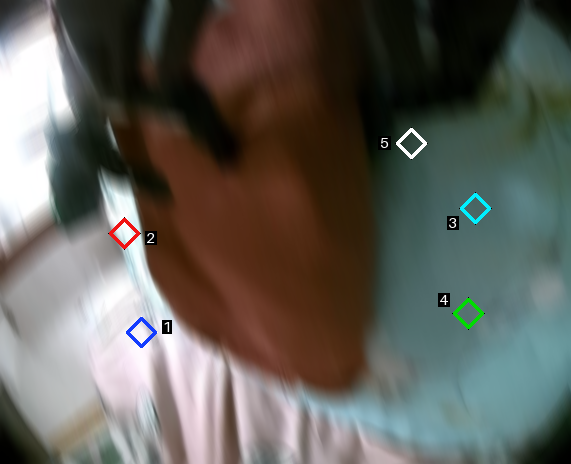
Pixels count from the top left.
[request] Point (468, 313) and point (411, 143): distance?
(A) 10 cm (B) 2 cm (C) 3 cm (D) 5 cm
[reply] A
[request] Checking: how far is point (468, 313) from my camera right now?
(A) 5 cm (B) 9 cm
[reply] B
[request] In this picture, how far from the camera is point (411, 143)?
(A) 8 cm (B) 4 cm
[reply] A
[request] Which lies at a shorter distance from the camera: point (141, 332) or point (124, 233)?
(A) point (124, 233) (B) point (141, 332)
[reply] B
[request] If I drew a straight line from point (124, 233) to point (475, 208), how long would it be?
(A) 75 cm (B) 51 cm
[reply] A
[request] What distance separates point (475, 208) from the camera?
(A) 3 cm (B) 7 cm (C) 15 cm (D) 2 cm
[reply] B
